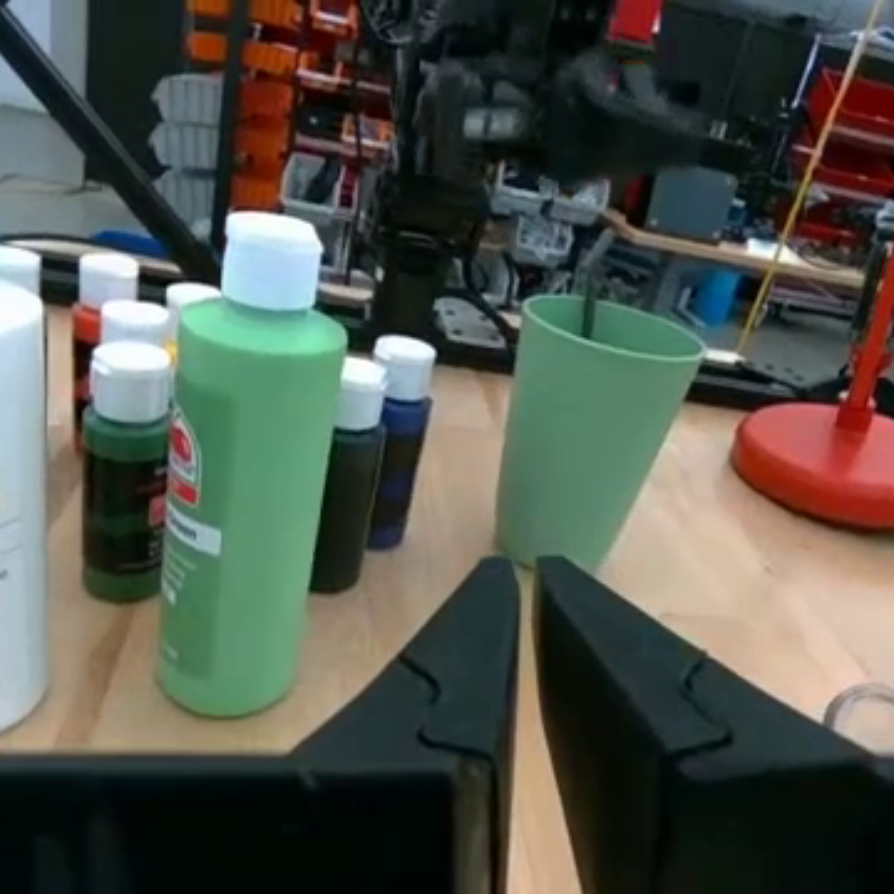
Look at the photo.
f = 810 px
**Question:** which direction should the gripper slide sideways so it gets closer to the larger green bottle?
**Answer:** Left.

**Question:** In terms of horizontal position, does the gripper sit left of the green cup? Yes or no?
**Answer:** Yes.

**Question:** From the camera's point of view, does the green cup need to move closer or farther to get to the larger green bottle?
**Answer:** Closer.

